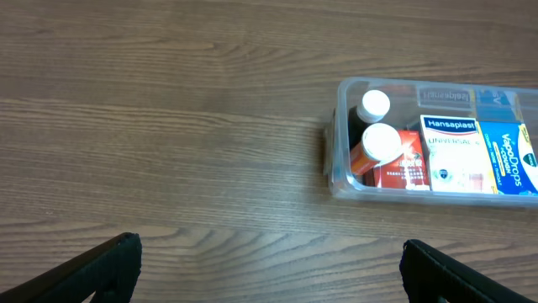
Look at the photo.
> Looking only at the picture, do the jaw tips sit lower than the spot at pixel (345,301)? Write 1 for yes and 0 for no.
0
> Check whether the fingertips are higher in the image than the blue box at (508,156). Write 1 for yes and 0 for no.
0
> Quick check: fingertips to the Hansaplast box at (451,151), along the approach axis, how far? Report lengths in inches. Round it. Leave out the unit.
9
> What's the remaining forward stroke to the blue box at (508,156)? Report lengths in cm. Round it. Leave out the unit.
25
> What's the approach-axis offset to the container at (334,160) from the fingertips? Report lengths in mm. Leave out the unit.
206
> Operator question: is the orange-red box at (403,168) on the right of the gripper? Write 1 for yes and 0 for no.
1
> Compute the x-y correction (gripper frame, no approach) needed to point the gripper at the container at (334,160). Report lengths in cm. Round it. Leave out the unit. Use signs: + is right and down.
[+7, +7]
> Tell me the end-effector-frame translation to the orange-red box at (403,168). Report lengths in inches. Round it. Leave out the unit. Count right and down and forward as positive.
[+7, +4, +9]
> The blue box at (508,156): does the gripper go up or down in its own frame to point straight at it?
down
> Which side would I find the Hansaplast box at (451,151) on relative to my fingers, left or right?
right
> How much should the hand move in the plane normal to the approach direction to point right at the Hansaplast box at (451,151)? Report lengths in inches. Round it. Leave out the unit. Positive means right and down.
[+9, +3]
